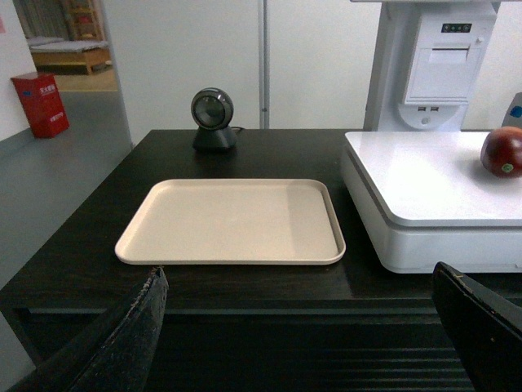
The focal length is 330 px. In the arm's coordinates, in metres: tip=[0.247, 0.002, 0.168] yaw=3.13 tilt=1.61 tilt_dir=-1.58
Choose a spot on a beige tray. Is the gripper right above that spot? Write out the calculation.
Beige tray: at (232, 220)
Where the gripper would land: below the image
Error right in the image ≈ -0.059 m
Error up in the image ≈ 0.347 m
Image right, in the arm's axes = (cos(yaw), sin(yaw)) = (cos(3.13), sin(3.13)) = (-1.000, 0.012)
Image up, in the arm's axes = (-sin(yaw), cos(yaw)) = (-0.012, -1.000)
Move = error right × image right + error up × image up = -0.059 × (-1.000, 0.012) + 0.347 × (-0.012, -1.000) = (0.055, -0.348) m
Target = tip + move = (0.247, 0.002) + (0.055, -0.348) = (0.302, -0.346) m
Length of the move = √(0.055² + (-0.348)²) = 0.352 m
Lined up (within 0.02 m)? 0.352 ≥ 0.02, so no
